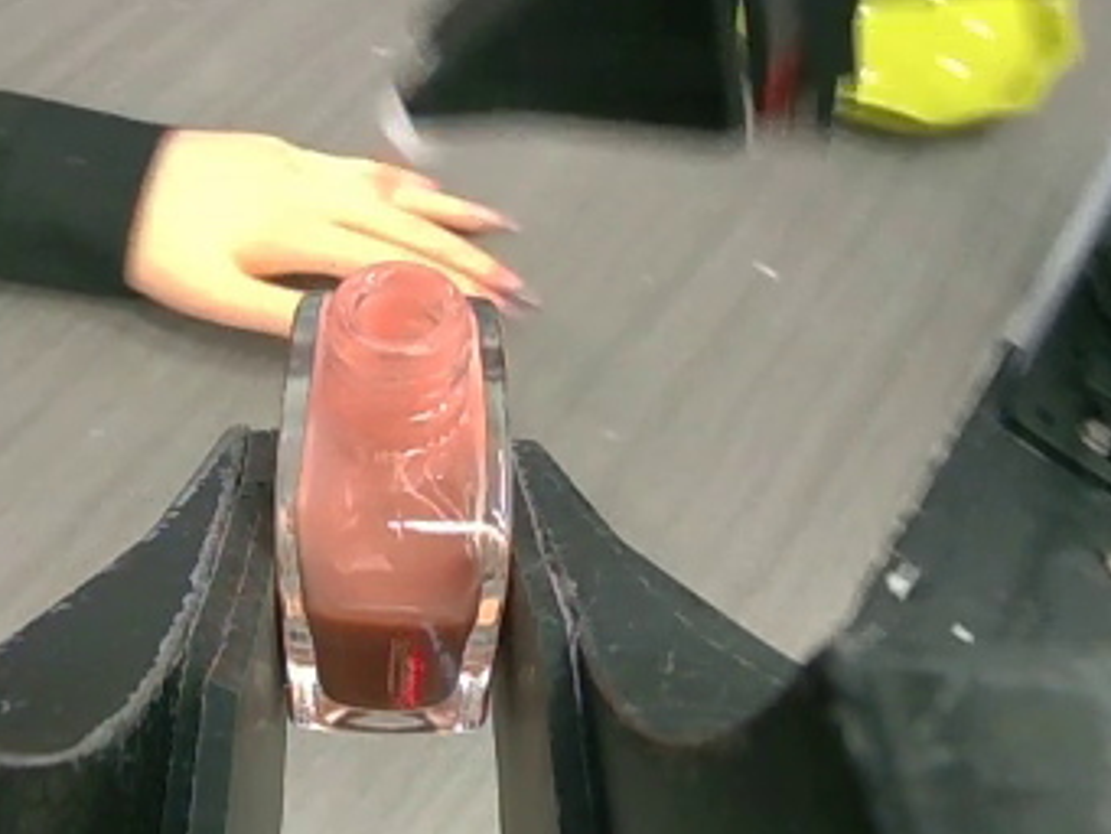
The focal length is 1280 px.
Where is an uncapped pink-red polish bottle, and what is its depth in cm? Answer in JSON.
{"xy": [389, 506], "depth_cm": 10.7}
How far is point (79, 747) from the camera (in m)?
0.06
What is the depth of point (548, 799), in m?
0.08
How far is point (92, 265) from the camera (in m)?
0.46
